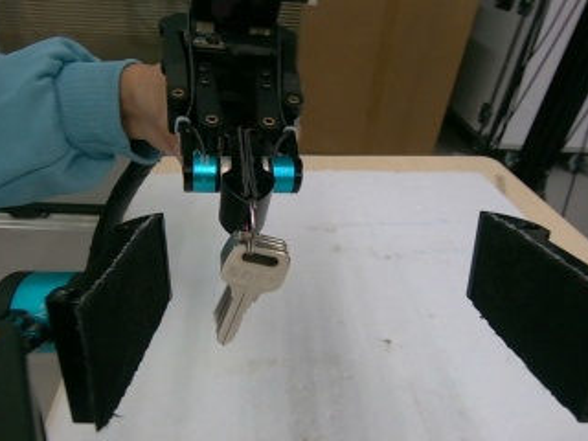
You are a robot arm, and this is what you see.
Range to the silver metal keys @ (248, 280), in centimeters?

14.0 cm.

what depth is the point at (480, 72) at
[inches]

Looks like 83.6 in.

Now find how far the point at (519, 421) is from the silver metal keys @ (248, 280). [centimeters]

About 27.2 cm apart.

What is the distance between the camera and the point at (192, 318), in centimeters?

It's 35.3 cm away.

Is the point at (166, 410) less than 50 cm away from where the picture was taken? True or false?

true

